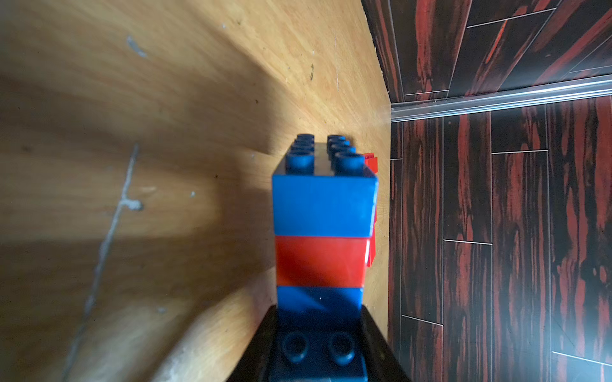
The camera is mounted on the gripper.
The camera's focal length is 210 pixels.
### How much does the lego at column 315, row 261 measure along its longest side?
3.1 centimetres

